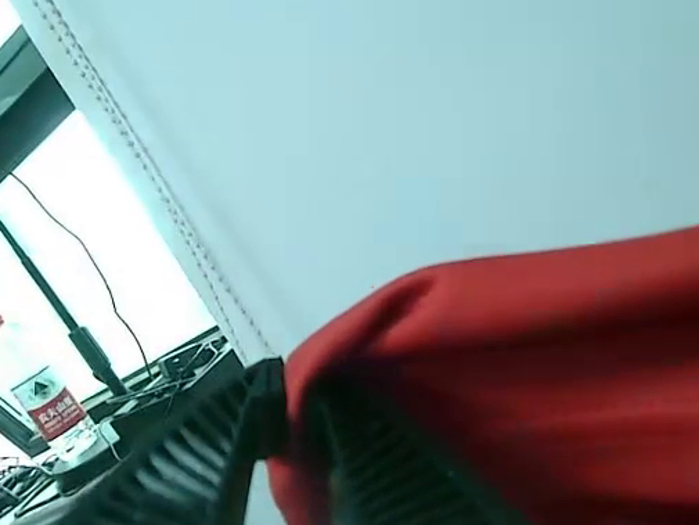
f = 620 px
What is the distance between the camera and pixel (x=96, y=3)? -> approx. 548 millimetres
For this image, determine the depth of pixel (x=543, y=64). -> approx. 439 millimetres
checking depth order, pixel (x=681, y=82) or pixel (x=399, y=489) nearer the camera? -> pixel (x=399, y=489)
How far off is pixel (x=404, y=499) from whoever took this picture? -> approx. 91 millimetres
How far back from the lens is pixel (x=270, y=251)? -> approx. 544 millimetres
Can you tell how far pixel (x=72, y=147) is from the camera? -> approx. 1145 millimetres
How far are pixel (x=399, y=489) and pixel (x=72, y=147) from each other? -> approx. 1200 millimetres
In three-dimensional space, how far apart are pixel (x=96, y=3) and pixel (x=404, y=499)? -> approx. 576 millimetres
